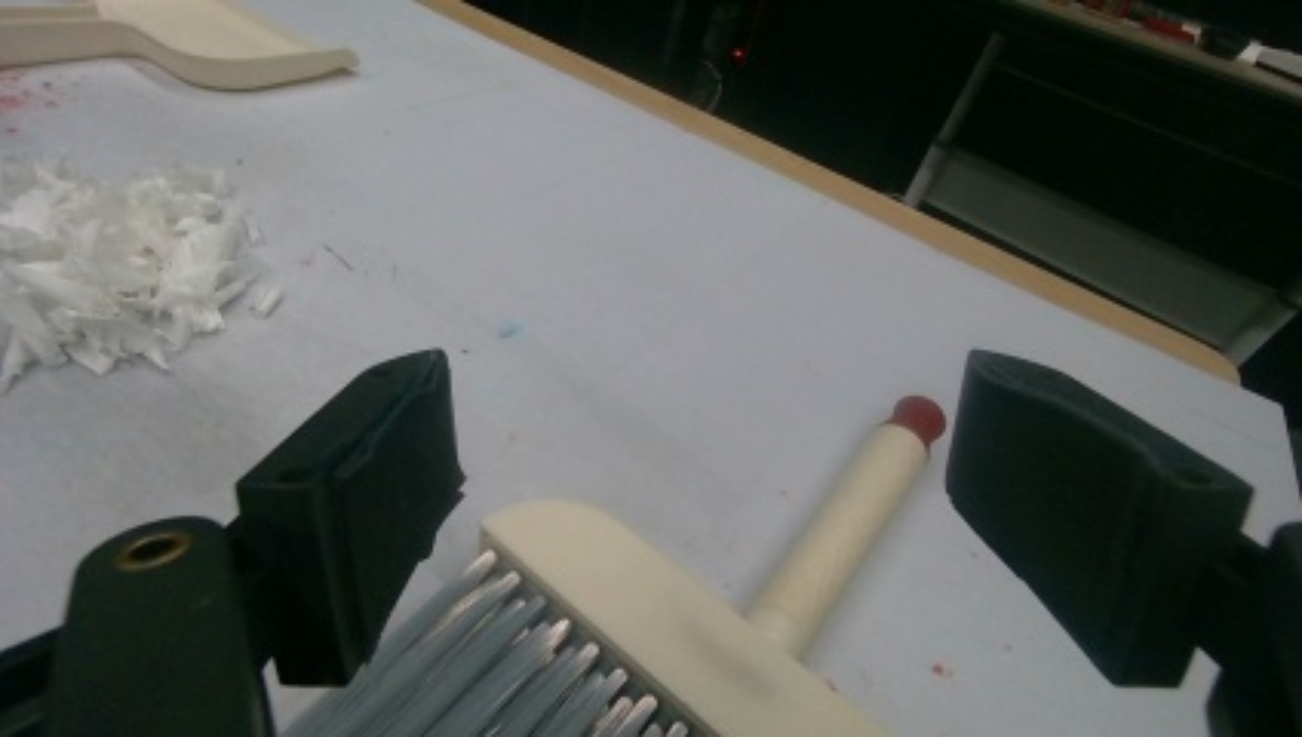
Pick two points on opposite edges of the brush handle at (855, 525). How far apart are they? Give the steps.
True size ≈ 2.1 cm
Edges: (824, 505), (876, 538)
Size in pixels = √((876 - 824)² + (538 - 505)²) = 62 px
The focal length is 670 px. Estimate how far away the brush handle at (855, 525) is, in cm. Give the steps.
Distance from the camera = focal length × true size / size in pixels = 670 × 2.1 / 62 = 22.7 cm
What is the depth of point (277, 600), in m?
0.065
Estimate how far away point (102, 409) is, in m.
0.213
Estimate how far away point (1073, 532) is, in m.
0.076
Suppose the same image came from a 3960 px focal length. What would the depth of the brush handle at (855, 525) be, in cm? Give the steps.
Distance from the camera = focal length × true size / size in pixels = 3960 × 2.1 / 62 = 134.1 cm
